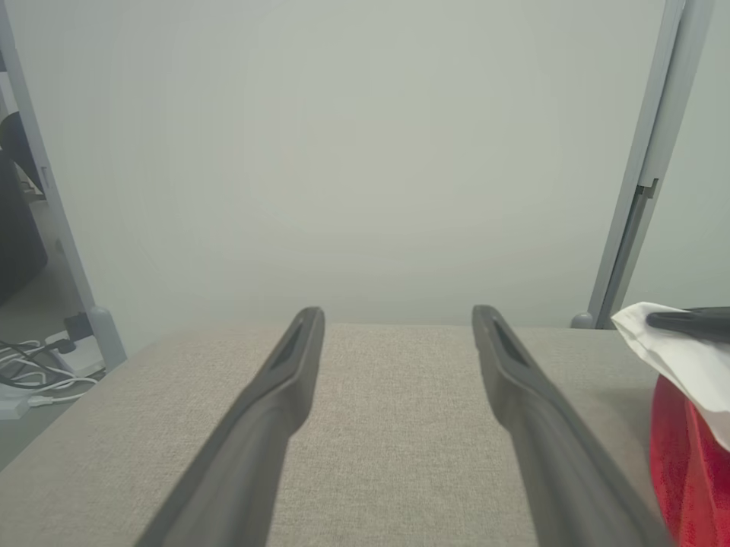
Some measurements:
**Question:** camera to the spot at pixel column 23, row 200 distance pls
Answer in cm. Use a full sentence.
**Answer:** The image puts the spot at pixel column 23, row 200 at a depth of 163.7 centimeters.

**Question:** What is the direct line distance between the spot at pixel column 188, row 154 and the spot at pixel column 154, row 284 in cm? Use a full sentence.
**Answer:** The Euclidean distance from the spot at pixel column 188, row 154 to the spot at pixel column 154, row 284 measures 26.6 centimeters.

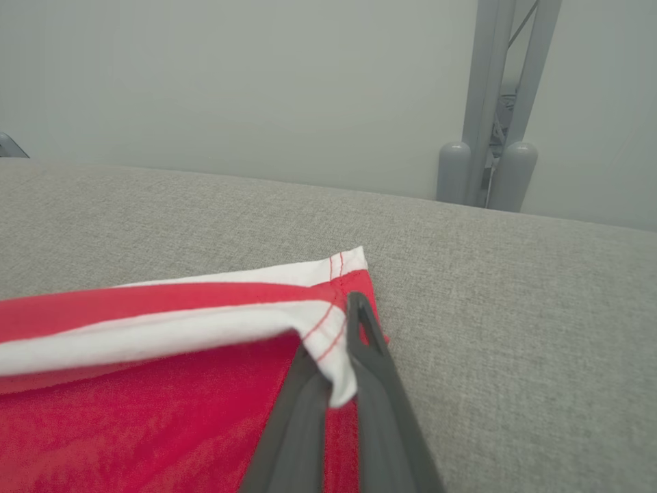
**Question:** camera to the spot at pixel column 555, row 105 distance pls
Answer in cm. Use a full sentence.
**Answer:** The image puts the spot at pixel column 555, row 105 at a depth of 37.5 centimeters.

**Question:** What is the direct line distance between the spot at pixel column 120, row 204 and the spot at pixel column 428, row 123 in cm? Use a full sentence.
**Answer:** The Euclidean distance from the spot at pixel column 120, row 204 to the spot at pixel column 428, row 123 measures 35.8 centimeters.

